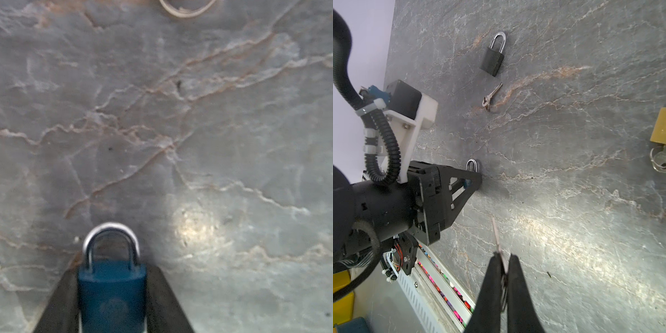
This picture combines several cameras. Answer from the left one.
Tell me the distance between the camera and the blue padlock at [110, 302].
The depth is 8.3 centimeters.
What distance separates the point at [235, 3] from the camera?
Approximately 8.1 centimeters.
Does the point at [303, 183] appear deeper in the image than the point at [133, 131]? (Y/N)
Y
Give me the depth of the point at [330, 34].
I'd say 9.1 centimeters.
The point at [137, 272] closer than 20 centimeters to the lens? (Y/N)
Y
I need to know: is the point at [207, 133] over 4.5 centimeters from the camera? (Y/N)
Y
